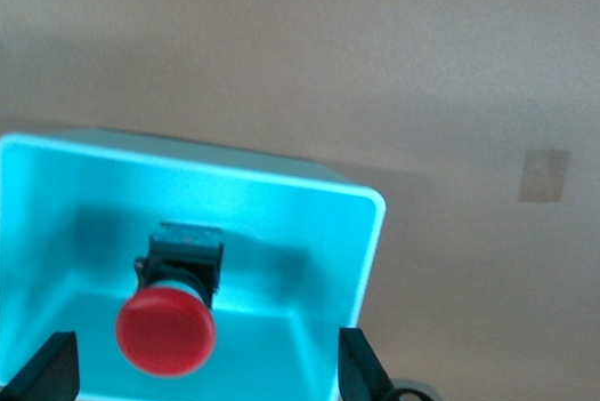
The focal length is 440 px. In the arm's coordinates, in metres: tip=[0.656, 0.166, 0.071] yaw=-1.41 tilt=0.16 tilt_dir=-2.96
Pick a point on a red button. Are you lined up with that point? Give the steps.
Red button: pixel (164, 327)
Going straight down, the gripper lands at: (210, 339)
Offset right in the picture ≈ -0.017 m
Offset up in the picture ≈ 0.007 m
Picture right, in the arm's axes = (cos(yaw), sin(yaw)) = (cos(-1.41), sin(-1.41)) = (0.160, -0.987)
Picture up, in the arm's axes = (-sin(yaw), cos(yaw)) = (0.987, 0.160)
Move = offset right × picture right + offset up × picture up = -0.017 × (0.160, -0.987) + 0.007 × (0.987, 0.160) = (0.004, 0.018) m
Goal = tip + move = (0.656, 0.166) + (0.004, 0.018) = (0.660, 0.184) m
Distance to move = √(0.004² + 0.018²) = 0.018 m
Lined up (within 0.02 m)? 0.018 < 0.02, so yes
